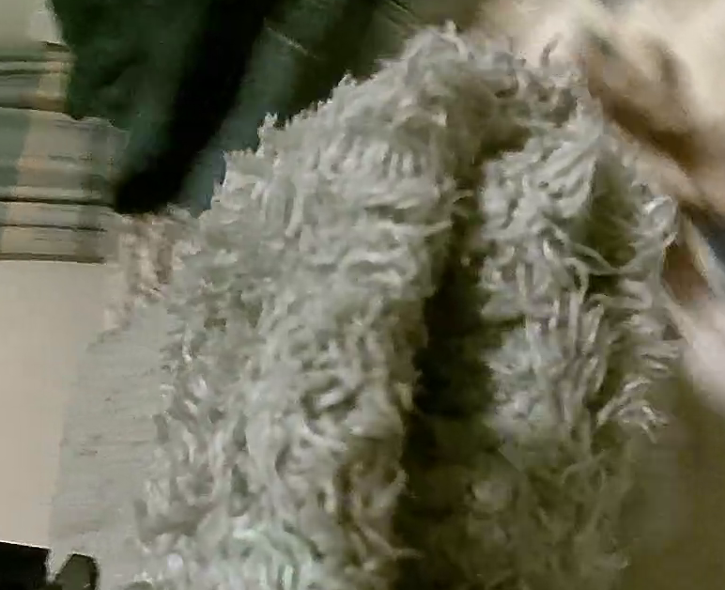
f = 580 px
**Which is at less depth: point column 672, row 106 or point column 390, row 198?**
point column 390, row 198

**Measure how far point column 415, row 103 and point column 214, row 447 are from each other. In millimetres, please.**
50

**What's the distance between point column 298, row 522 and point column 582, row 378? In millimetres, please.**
39

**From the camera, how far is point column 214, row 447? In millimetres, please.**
67

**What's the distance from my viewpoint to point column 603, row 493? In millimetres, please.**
68

